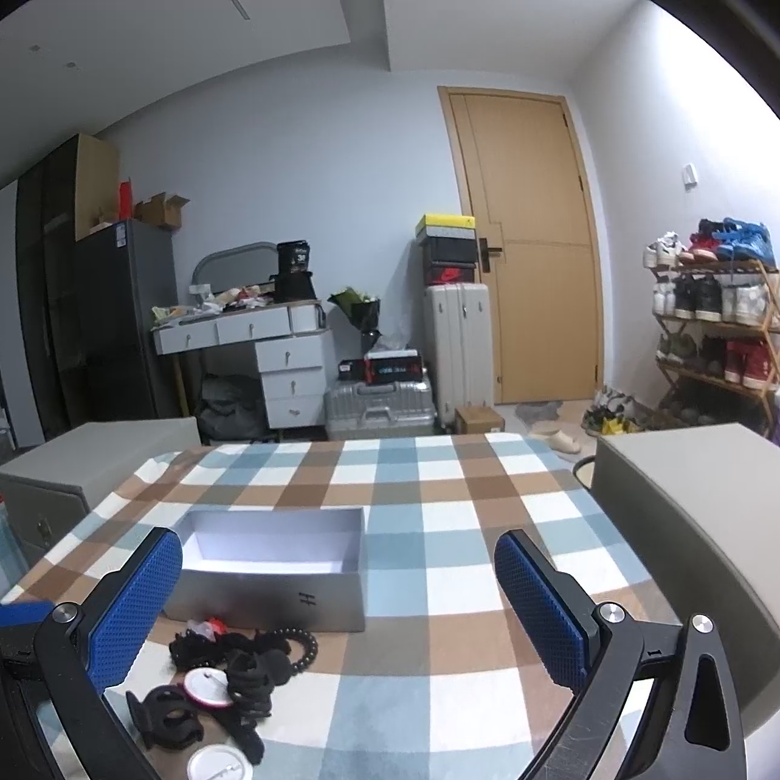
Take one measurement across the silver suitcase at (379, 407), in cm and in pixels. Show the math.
Physical size ≈ 46.7 cm
Opposite edges: (325, 412), (433, 403)
Apparent size = √((433 − 325)² + (412 − 403)²) = 108 px
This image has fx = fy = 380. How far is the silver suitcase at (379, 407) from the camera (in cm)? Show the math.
Distance = focal length × physical size ÷ apparent size = 380 × 46.7 ÷ 108 = 164.3 cm
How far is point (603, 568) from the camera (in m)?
0.271
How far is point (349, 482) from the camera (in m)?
0.529
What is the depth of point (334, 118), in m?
1.771
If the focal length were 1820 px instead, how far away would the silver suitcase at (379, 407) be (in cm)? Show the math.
Distance = focal length × physical size ÷ apparent size = 1820 × 46.7 ÷ 108 = 787.0 cm
